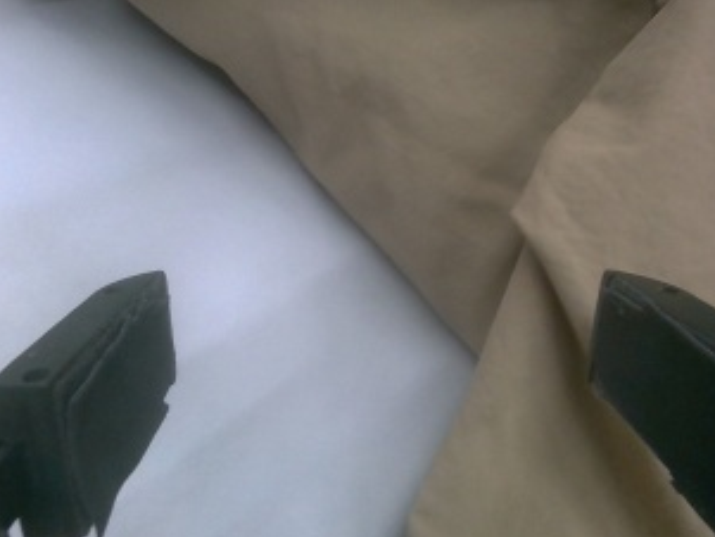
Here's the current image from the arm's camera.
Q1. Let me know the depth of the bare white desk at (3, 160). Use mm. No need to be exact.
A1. 178 mm

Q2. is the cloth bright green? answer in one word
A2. brown

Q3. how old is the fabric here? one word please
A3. unknown

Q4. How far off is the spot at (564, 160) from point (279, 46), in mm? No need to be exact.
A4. 113 mm

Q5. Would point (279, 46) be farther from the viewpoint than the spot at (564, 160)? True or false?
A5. true

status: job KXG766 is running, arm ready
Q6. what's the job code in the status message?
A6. the job code is KXG766.

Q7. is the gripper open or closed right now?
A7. it's open

